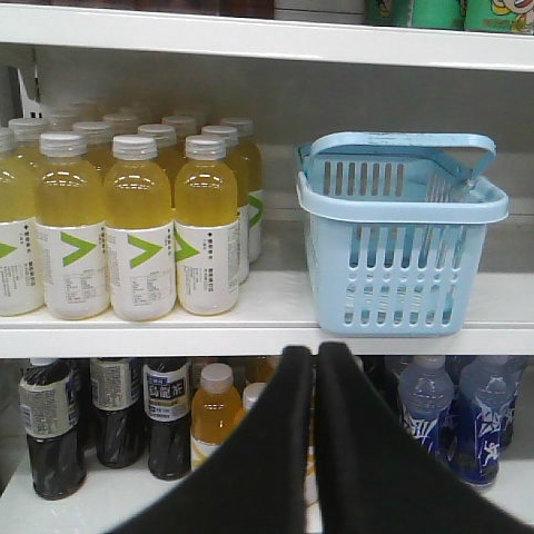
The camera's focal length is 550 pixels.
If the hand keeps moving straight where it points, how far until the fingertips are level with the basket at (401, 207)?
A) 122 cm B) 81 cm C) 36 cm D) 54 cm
C

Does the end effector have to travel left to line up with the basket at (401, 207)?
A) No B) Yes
A

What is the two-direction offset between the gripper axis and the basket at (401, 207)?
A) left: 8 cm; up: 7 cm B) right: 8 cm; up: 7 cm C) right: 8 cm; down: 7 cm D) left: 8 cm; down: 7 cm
C

